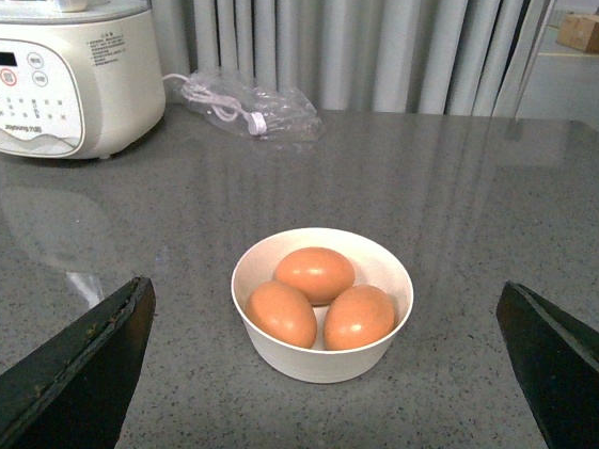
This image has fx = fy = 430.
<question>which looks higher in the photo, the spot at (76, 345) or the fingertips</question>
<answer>the fingertips</answer>
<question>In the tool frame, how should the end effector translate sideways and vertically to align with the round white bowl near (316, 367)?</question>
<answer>1.0 centimetres to the right, 13.9 centimetres down</answer>
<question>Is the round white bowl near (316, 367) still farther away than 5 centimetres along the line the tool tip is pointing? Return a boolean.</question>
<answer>true</answer>
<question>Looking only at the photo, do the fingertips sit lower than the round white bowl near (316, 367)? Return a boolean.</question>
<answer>false</answer>
